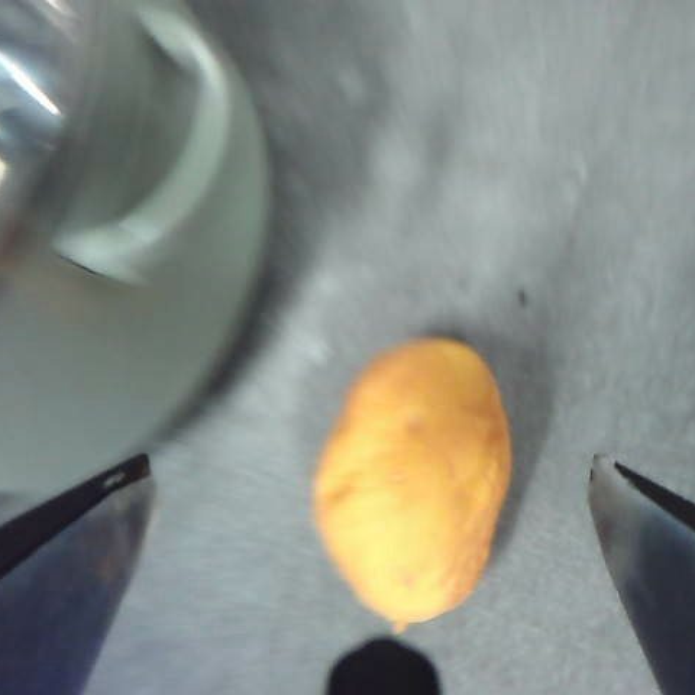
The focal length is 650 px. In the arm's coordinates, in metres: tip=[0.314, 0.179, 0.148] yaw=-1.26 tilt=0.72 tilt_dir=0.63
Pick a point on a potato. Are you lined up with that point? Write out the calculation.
Potato: at (411, 477)
Where the gripper would land if lowered straight down: (430, 496)
Offset right in the image ≈ -0.005 m
Offset up in the image ≈ 0.006 m
Image right, in the arm's axes = (cos(yaw), sin(yaw)) = (cos(-1.26), sin(-1.26)) = (0.306, -0.952)
Image up, in the arm's axes = (-sin(yaw), cos(yaw)) = (0.952, 0.306)
Move = offset right × image right + offset up × image up = -0.005 × (0.306, -0.952) + 0.006 × (0.952, 0.306) = (0.004, 0.007) m
New position = tip + move = (0.314, 0.179) + (0.004, 0.007) = (0.318, 0.186) m
Length of the move = √(0.004² + 0.007²) = 0.008 m
Lined up (within 0.02 m)? 0.008 < 0.02, so yes
